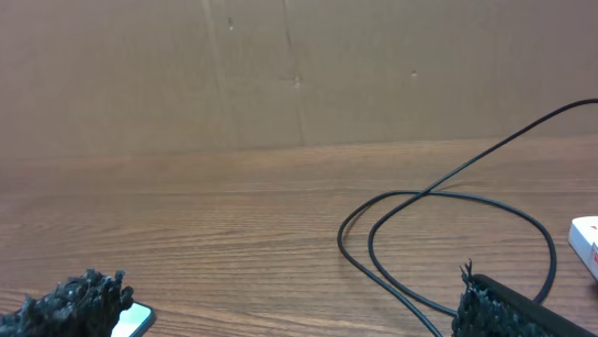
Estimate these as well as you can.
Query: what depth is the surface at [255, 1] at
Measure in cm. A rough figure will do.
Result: 56 cm
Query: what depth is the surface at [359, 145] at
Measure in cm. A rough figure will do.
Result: 62 cm
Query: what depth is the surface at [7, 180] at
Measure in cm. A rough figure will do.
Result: 74 cm
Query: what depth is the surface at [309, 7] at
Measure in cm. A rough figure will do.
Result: 55 cm
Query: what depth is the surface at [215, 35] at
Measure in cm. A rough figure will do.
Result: 60 cm
